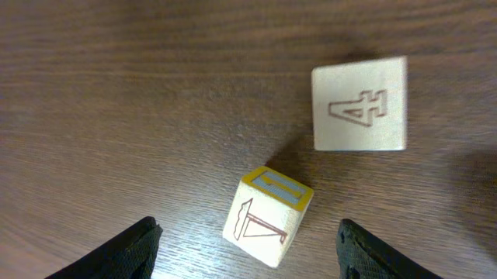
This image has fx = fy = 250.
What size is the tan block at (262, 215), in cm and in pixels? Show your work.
Physical size ≈ 4.0 cm
Opposite edges: (245, 251), (284, 175)
Size in pixels = sqrt((284 - 245)^2 + (251 - 175)^2) = 85 px
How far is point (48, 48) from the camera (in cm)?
20.5
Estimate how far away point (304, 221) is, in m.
0.133
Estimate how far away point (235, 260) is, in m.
0.154
